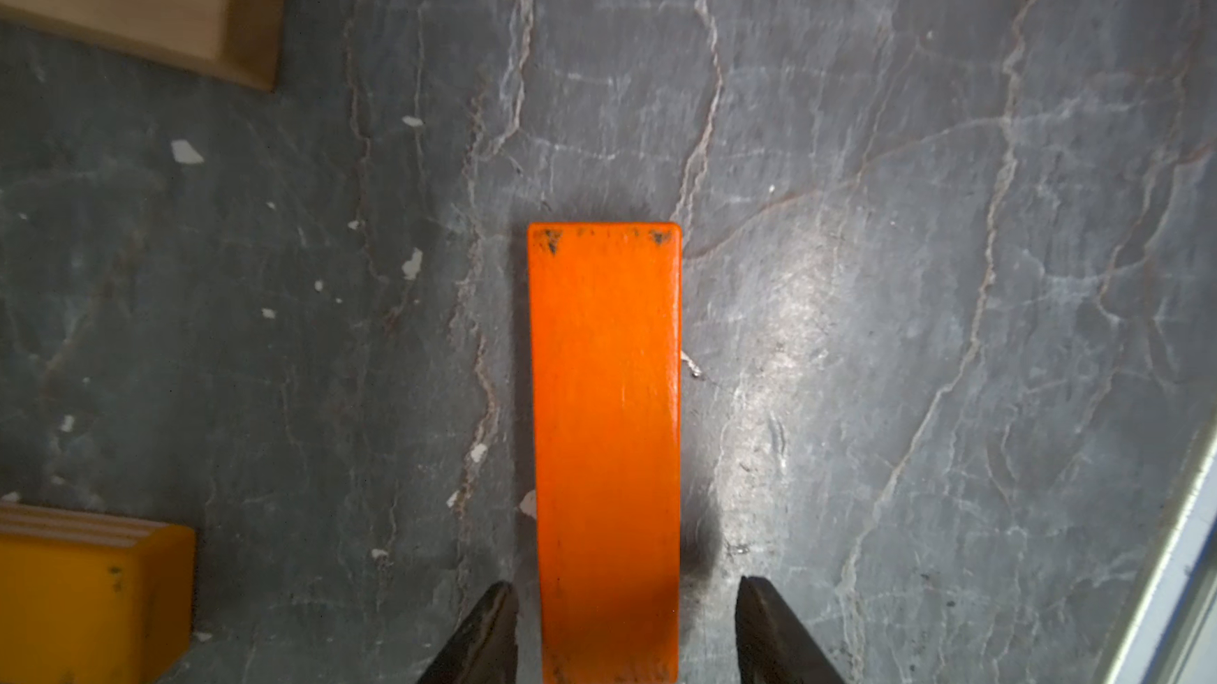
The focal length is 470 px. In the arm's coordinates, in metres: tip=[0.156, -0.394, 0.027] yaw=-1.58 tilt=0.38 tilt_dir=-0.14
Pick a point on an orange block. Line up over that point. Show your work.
Orange block: at (604, 272)
Where the gripper would land: (628, 616)
Gap right in the image ≈ -0.004 m
Gap up in the image ≈ 0.065 m
Image right, in the arm's axes = (cos(yaw), sin(yaw)) = (cos(-1.58), sin(-1.58)) = (-0.009, -1.000)
Image up, in the arm's axes = (-sin(yaw), cos(yaw)) = (1.000, -0.009)
Move = gap right × image right + gap up × image up = -0.004 × (-0.009, -1.000) + 0.065 × (1.000, -0.009) = (0.065, 0.003) m
New position = tip + move = (0.156, -0.394) + (0.065, 0.003) = (0.221, -0.391) m
Length of the move = √(0.065² + 0.003²) = 0.065 m
Lined up to begin with (within 0.02 m)? 0.065 ≥ 0.02, so no
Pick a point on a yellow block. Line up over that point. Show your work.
Yellow block: at (73, 583)
Where the gripper would land: (628, 616)
Gap right in the image ≈ -0.104 m
Gap up in the image ≈ 0.011 m
Image right, in the arm's axes = (cos(yaw), sin(yaw)) = (cos(-1.58), sin(-1.58)) = (-0.009, -1.000)
Image up, in the arm's axes = (-sin(yaw), cos(yaw)) = (1.000, -0.009)
Move = gap right × image right + gap up × image up = -0.104 × (-0.009, -1.000) + 0.011 × (1.000, -0.009) = (0.012, 0.104) m
New position = tip + move = (0.156, -0.394) + (0.012, 0.104) = (0.168, -0.290) m
Length of the move = √(0.012² + 0.104²) = 0.105 m
Lined up to begin with (within 0.02 m)? 0.105 ≥ 0.02, so no
